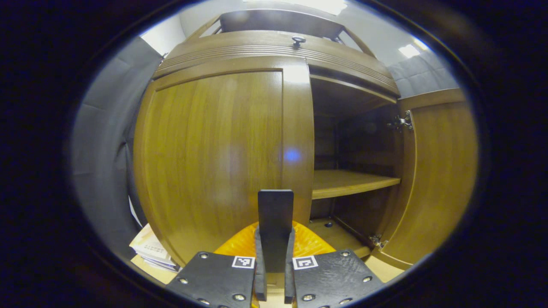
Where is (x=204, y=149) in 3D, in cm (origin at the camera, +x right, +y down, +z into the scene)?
(-9.2, -1.1, 16.4)

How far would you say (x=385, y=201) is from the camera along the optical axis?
0.28m

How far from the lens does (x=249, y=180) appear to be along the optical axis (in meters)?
0.16

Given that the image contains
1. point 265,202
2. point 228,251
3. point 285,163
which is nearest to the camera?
point 228,251

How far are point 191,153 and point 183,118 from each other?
62 mm

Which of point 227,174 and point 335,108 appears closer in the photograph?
point 227,174

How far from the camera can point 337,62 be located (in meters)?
0.20

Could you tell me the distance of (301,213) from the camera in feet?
0.49

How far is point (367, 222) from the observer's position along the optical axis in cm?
33.5

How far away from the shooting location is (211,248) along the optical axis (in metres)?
0.16

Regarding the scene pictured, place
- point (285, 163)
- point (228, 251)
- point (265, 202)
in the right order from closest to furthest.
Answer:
point (228, 251) → point (265, 202) → point (285, 163)

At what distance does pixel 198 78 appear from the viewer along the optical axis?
16.3 cm

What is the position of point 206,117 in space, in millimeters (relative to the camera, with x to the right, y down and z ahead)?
(-91, -61, 165)

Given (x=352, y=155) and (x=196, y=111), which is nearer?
(x=196, y=111)

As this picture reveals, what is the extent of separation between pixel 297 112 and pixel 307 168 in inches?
3.01

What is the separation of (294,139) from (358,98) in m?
0.28

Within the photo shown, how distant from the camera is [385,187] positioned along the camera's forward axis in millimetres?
289

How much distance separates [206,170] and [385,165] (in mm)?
428

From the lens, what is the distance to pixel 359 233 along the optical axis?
36.0 centimetres

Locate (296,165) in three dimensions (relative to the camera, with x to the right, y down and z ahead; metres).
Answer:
(0.026, 0.011, 0.154)

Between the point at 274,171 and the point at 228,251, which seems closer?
the point at 228,251

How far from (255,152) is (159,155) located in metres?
0.16

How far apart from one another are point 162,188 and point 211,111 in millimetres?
159
